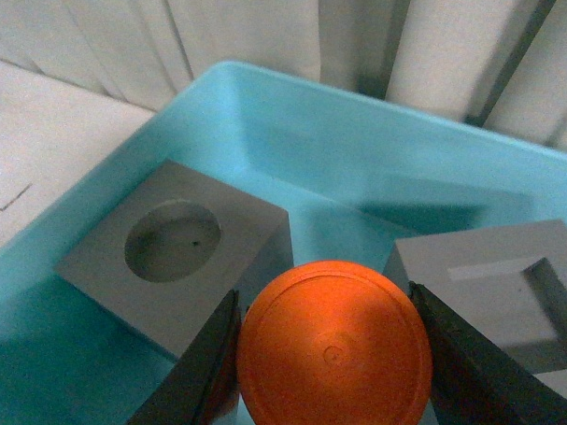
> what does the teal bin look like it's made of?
It looks like smooth, rigid plastic.
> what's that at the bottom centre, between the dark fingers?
a round orange piece with a small central dimple
> Camera-to-round-recess cube at [171, 250] range (inches)? Round it. Spell it out.
eight inches
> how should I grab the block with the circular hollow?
pinch it by opposite flat sides
